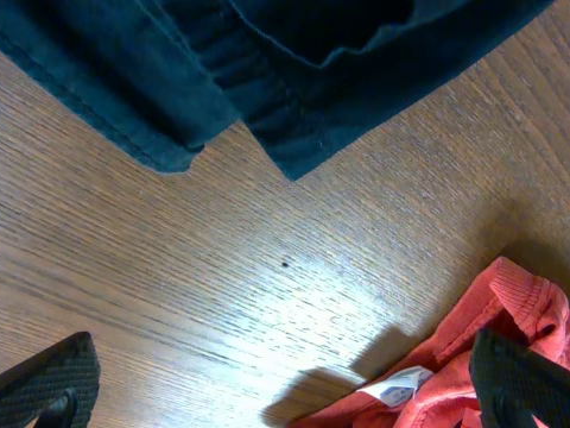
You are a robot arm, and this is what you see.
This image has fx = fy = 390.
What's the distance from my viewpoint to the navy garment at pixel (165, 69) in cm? 9.0 cm
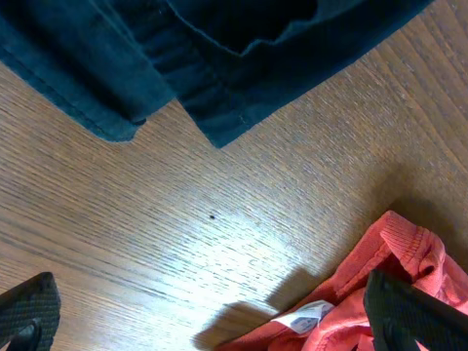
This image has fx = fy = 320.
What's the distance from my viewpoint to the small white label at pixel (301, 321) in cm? 20.4 cm
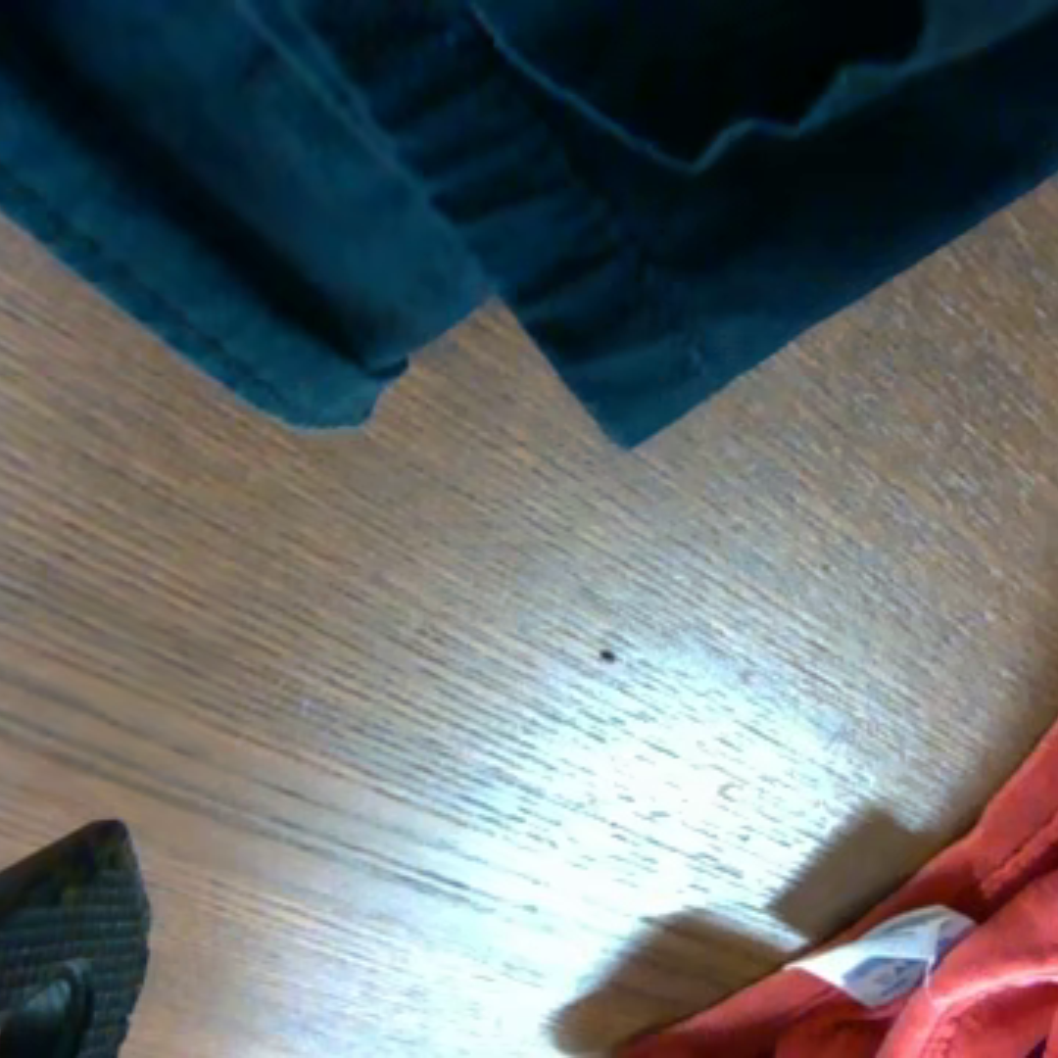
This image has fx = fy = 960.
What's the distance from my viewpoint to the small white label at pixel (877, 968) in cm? 20.4 cm
